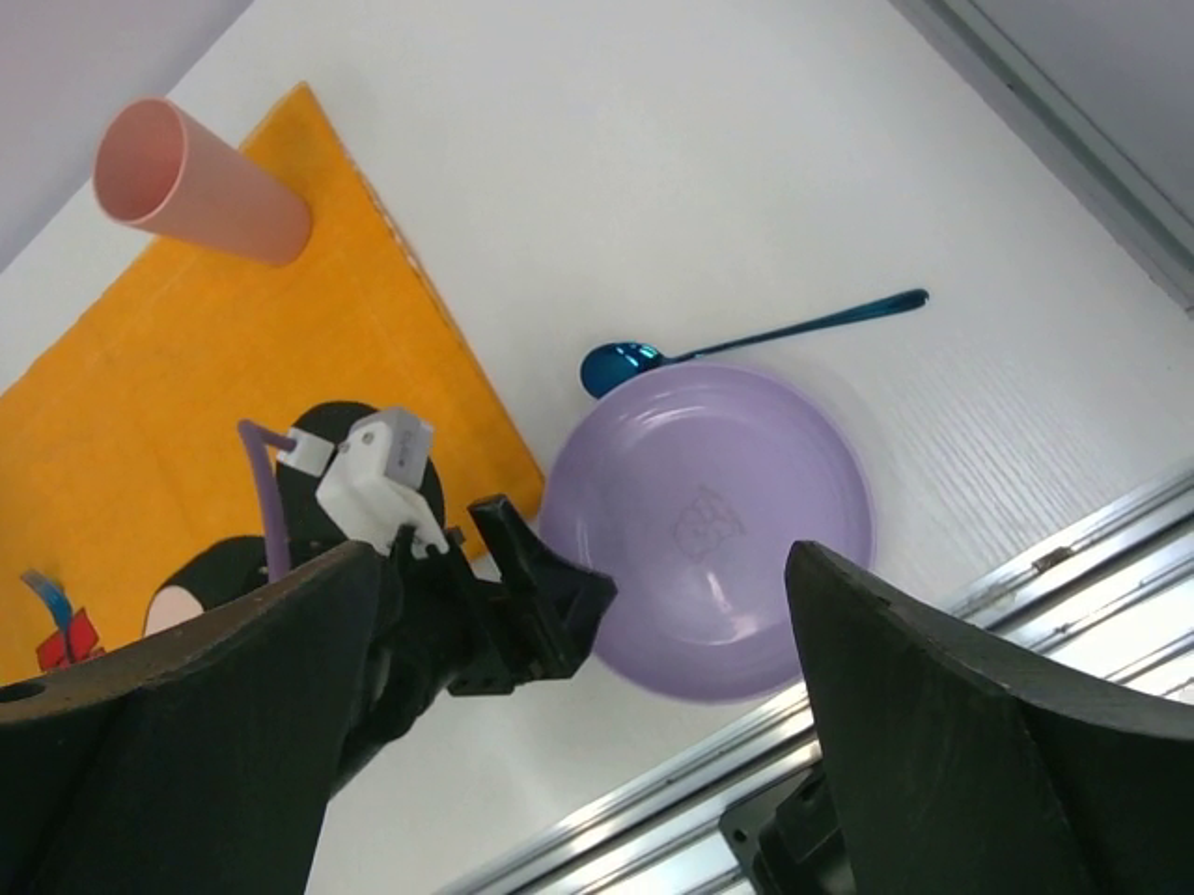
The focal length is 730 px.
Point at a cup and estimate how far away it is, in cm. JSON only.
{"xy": [226, 213], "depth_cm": 50.5}
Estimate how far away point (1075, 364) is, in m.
0.387
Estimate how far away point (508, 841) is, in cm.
47.8
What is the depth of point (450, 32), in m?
0.552
